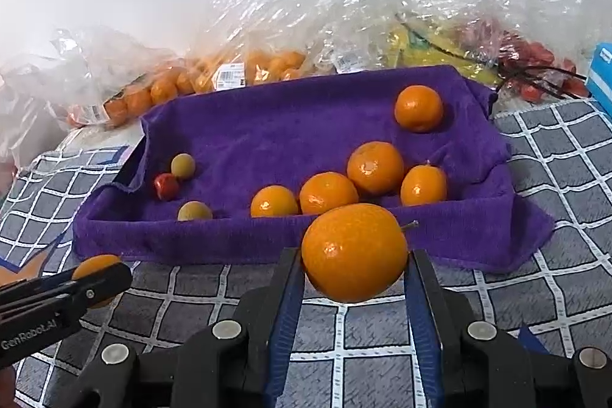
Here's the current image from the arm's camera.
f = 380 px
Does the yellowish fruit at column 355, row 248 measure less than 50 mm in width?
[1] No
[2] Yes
2
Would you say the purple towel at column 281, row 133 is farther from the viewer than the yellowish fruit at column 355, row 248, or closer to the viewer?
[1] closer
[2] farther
2
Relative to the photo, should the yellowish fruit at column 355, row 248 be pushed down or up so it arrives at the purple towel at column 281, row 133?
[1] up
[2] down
1
